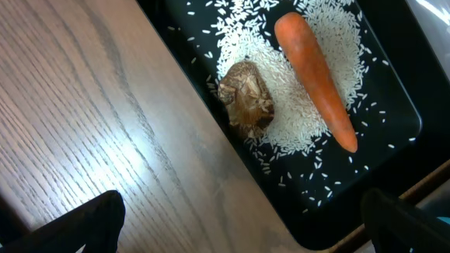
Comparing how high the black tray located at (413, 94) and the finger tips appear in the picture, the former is higher.
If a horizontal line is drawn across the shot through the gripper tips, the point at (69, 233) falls below it.
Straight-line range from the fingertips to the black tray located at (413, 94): 23.7 centimetres.
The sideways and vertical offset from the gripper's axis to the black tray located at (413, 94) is 17.0 centimetres to the right and 2.0 centimetres down.
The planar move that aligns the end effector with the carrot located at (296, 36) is 4.4 centimetres to the right and 3.8 centimetres up.
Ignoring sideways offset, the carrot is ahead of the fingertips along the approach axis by 14.4 centimetres.
